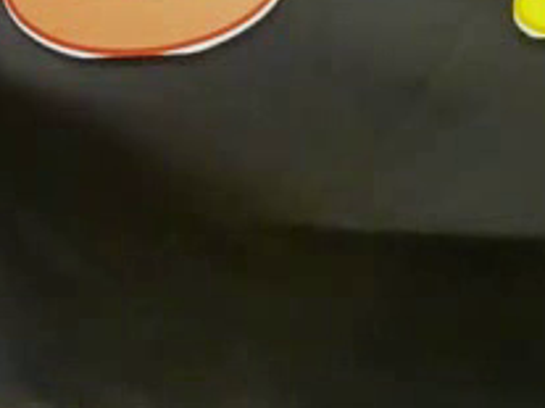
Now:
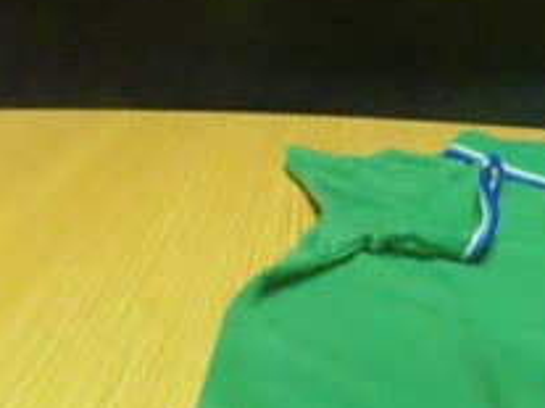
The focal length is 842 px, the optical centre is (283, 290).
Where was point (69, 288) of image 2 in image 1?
out of view
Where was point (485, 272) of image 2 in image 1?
out of view
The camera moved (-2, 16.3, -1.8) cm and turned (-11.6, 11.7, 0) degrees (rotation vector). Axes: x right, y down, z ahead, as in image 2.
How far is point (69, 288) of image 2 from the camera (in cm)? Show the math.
Match in image 1: out of view, so can't triangulate
Depth by eye: about 34.7 cm
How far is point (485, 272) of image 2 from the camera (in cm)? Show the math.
Match in image 1: out of view, so can't triangulate
Depth by eye: about 35.9 cm
